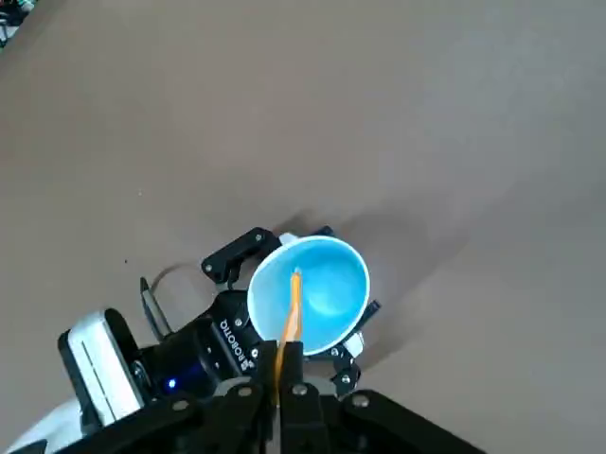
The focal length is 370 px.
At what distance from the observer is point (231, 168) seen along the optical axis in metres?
0.341

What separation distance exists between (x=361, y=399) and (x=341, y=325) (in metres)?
0.141

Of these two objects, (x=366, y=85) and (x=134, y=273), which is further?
(x=134, y=273)

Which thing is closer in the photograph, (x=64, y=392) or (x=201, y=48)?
(x=201, y=48)

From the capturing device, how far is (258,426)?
101 millimetres

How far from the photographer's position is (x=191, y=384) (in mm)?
255

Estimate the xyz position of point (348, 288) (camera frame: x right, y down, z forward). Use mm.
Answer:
(33, 44, 272)

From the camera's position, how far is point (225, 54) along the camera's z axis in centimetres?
34.1

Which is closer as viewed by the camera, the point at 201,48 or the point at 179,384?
the point at 179,384

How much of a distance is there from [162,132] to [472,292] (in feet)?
1.044

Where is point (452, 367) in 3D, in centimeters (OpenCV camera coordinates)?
(11.7, 11.0, 28.7)

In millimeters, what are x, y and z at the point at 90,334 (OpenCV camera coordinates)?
(-128, 63, 217)

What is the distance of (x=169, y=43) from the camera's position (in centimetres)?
35.9

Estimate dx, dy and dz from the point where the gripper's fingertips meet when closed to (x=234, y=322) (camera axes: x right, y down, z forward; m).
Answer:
(-0.044, 0.015, 0.118)

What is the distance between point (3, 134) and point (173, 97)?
0.239 m

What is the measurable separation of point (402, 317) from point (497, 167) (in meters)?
0.137

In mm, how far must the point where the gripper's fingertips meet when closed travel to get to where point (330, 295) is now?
127

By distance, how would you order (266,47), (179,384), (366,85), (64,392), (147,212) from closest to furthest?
(179,384)
(366,85)
(266,47)
(147,212)
(64,392)

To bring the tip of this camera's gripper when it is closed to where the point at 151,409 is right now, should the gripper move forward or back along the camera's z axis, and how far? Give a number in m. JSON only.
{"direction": "back", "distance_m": 0.055}

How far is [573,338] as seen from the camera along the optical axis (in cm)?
26.2

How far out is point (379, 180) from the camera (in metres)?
0.302

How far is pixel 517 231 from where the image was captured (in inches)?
10.71

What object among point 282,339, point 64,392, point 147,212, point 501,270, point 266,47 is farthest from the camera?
point 64,392

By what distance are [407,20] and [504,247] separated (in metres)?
0.195

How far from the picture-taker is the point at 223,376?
261 millimetres

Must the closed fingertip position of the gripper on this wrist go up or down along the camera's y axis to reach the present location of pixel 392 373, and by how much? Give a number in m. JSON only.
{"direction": "down", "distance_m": 0.065}

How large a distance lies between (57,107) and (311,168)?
30.6 centimetres
